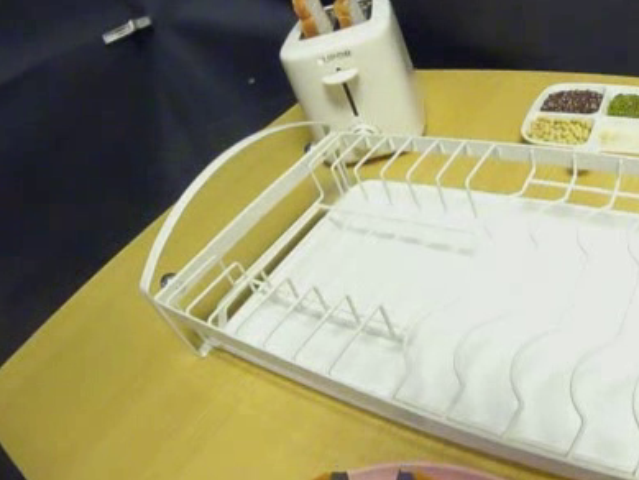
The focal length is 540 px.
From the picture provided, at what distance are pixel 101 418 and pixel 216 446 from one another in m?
0.133

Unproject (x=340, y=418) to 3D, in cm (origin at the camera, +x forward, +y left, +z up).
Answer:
(33.2, -1.2, -13.2)

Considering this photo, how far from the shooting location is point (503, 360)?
313 mm

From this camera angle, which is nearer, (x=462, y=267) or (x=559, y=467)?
(x=559, y=467)

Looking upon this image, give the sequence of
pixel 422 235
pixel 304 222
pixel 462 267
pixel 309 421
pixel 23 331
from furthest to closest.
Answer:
pixel 23 331, pixel 304 222, pixel 422 235, pixel 462 267, pixel 309 421

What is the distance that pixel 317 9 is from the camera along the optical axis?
22.03 inches

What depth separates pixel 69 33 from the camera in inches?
33.33

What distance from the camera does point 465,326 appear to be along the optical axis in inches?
13.77

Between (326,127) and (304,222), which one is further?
(326,127)

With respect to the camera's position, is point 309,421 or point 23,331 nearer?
point 309,421

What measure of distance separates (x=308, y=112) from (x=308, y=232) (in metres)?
0.155

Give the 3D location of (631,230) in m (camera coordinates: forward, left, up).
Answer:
(0.358, -0.234, 0.010)

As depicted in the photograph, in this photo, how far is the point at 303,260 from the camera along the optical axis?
48.4cm

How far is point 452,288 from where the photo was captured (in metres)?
0.387

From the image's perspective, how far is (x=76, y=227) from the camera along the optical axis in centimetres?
94.7

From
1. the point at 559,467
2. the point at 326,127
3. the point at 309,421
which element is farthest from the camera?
the point at 326,127

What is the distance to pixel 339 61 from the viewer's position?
1.686 feet

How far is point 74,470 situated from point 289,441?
0.200 m

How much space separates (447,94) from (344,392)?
0.528 m

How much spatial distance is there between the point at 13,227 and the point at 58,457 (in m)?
0.616

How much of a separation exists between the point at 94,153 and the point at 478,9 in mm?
722

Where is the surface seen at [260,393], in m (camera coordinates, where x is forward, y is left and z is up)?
(0.377, 0.045, -0.127)

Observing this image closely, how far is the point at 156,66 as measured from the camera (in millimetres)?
986
